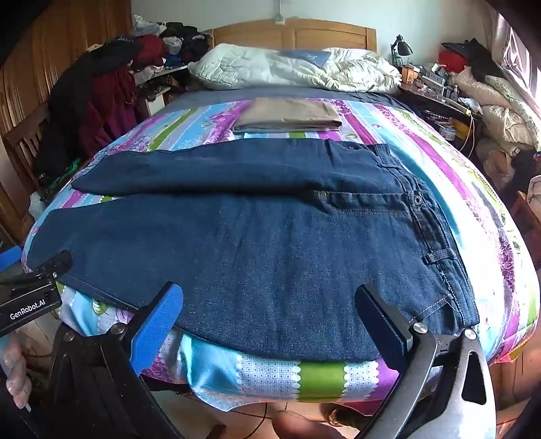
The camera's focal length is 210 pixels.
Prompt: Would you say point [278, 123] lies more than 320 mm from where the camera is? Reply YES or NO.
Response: YES.

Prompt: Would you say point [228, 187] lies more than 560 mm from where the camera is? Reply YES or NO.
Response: NO.

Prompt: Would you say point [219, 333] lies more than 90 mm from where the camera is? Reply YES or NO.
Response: YES.

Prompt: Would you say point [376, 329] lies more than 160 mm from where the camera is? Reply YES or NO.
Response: NO.

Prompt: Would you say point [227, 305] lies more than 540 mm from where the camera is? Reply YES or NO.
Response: NO.

